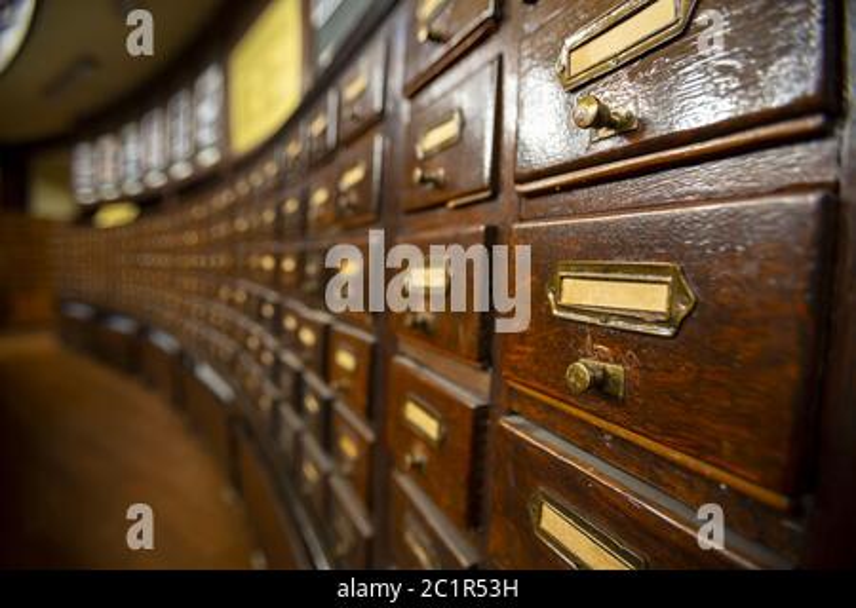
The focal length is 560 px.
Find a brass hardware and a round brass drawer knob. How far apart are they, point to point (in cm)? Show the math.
Brass hardware: pixel (622, 295), depth: about 28.3 cm
Round brass drawer knob: pixel (600, 114), depth: about 28.2 cm
Offset across the image: about 9.2 cm
Depth offset = 28.3 - 28.2 = 0.1 cm
Straight-line distance = sqrt(offset across the image^2 + depth offset^2) = sqrt(9.2^2 + 0.1^2) = 9.2 cm
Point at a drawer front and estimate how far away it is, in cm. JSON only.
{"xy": [683, 331], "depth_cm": 25.5}
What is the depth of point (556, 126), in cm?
33.7
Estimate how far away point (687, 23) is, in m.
0.254
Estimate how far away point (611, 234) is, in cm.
29.1
